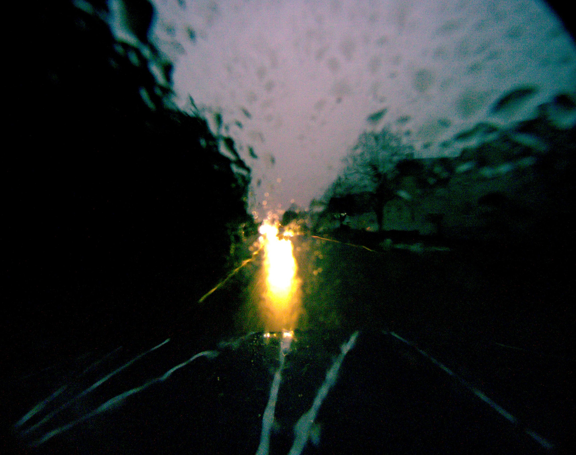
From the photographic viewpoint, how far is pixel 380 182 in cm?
2014

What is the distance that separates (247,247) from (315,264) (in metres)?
8.98

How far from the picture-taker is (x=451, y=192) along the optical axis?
1896 cm

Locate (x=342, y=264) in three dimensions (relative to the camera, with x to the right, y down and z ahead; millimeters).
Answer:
(2274, 1482, 8565)

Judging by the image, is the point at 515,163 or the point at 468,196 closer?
the point at 515,163

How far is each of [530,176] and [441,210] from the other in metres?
11.9

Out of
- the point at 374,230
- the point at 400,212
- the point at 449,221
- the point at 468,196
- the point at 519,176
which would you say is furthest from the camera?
the point at 374,230

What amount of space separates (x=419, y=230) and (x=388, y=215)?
9250mm

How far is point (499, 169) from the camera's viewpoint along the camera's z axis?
14880mm

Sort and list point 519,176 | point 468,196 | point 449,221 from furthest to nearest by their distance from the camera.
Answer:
point 449,221
point 468,196
point 519,176

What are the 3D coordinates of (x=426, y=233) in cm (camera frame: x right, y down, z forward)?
(1481, 42, 2175)

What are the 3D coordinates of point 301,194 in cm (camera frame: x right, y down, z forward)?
(281, -774, 4448)

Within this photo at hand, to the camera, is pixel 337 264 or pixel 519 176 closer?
pixel 337 264

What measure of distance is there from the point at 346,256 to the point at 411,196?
18.6 meters

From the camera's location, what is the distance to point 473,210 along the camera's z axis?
55.0 feet

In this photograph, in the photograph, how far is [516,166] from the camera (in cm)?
1361

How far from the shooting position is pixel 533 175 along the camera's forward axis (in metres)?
12.7

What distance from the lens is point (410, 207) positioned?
24.5 m

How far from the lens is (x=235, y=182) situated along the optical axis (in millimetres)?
11361

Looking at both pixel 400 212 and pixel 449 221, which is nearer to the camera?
pixel 449 221

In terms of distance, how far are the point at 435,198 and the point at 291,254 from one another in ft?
72.1

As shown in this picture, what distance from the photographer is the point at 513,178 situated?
45.3ft

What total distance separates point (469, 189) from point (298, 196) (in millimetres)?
30814
